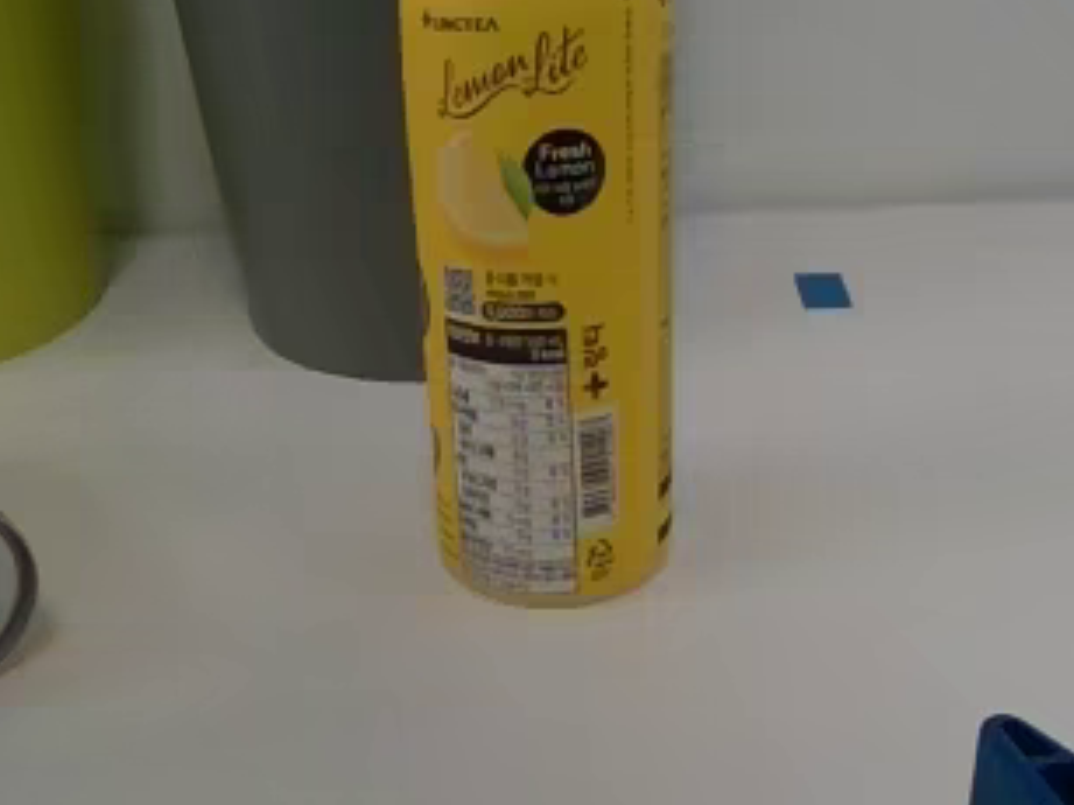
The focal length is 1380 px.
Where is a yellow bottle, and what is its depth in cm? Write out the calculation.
Position in the image: (533, 40)
Edges: (414, 168), (666, 168)
Span in the image = 666 - 414 = 252 px
Real span ≈ 5.9 cm
Distance from the camera = focal length · real span / span in the image = 1380 · 5.9 / 252 = 32.3 cm
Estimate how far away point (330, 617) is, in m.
0.360
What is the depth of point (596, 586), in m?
0.355
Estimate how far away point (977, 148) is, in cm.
63.6
